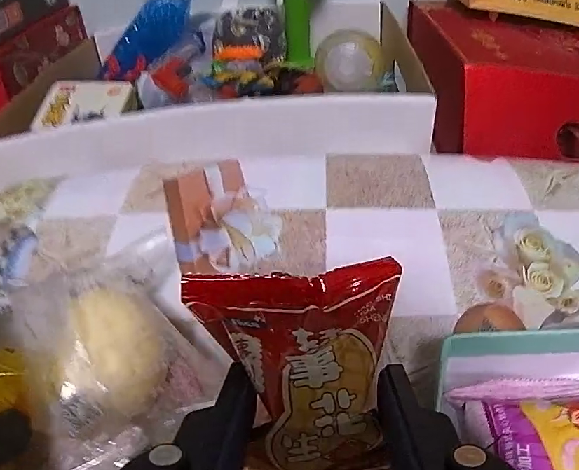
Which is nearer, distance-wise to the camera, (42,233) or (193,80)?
(42,233)

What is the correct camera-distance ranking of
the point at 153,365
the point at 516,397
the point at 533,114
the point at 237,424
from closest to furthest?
1. the point at 237,424
2. the point at 516,397
3. the point at 153,365
4. the point at 533,114

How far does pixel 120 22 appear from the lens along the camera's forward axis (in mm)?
531

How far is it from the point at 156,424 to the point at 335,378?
9.6cm

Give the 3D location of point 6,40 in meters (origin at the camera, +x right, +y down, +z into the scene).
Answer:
(-0.339, -0.236, 0.397)

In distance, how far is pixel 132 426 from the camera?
15.5cm

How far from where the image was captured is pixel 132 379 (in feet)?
0.49

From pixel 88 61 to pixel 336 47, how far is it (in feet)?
1.25

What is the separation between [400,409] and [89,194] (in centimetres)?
23.8

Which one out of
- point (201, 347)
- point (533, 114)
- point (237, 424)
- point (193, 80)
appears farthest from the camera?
point (193, 80)

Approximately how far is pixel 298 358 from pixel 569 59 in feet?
1.30

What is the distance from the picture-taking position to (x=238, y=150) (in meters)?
0.29

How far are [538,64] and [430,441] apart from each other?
1.156 ft

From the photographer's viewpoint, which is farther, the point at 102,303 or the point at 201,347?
the point at 201,347

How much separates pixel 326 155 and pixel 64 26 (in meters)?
0.46

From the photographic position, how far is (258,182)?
0.25 metres

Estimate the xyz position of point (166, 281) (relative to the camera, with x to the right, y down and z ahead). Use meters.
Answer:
(-0.063, 0.023, 0.214)

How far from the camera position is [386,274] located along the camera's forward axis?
5.24 inches

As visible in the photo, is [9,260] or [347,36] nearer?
[9,260]

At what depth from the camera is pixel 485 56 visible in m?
0.32

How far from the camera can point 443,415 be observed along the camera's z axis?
9.0 centimetres

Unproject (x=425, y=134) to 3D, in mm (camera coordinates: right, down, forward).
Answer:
(92, -69, 280)

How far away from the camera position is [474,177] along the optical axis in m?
0.25
